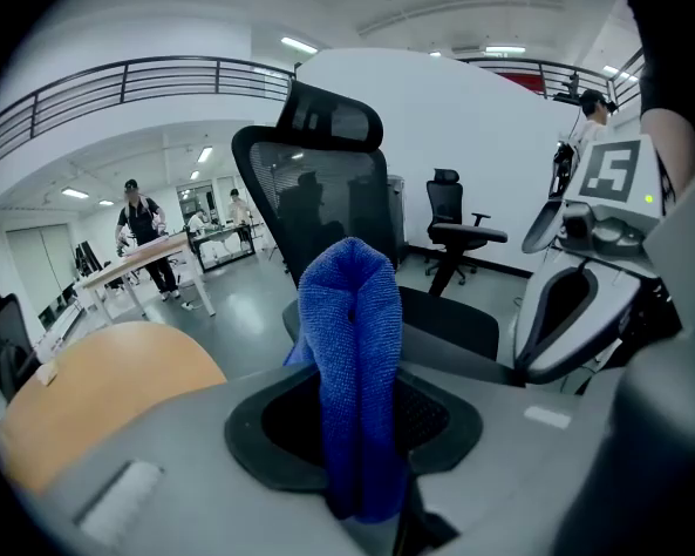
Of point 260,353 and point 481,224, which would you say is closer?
point 260,353

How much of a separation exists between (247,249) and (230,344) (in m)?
2.366

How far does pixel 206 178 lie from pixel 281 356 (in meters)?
6.310

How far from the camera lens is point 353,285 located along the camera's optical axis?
0.093 meters

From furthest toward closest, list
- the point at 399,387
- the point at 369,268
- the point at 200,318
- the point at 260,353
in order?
1. the point at 200,318
2. the point at 260,353
3. the point at 369,268
4. the point at 399,387

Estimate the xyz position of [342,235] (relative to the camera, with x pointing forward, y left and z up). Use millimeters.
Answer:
(491, 13, 122)

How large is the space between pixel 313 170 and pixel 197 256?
303.3 cm

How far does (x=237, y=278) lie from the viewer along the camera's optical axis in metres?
2.137

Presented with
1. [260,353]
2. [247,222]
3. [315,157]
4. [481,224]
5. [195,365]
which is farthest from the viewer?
[247,222]

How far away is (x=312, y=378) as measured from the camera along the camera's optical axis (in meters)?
0.075

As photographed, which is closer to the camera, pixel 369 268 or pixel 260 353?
pixel 369 268

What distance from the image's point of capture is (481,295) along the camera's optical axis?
146.9cm

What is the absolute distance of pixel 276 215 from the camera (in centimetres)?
35.8

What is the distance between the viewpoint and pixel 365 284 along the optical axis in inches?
3.61

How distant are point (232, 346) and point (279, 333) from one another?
14.84 inches

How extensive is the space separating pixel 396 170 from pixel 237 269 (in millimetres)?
2681

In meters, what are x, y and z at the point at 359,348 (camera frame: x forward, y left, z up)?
(0.082, -0.006, -0.034)

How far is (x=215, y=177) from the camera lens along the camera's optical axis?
14.366 ft

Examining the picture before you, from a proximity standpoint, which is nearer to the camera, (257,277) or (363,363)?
(363,363)

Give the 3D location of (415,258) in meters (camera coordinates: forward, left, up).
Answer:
(2.272, -0.914, 0.261)

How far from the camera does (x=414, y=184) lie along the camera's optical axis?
2048 millimetres

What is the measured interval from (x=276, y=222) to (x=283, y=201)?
0.174ft

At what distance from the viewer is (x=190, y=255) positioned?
3.967 ft
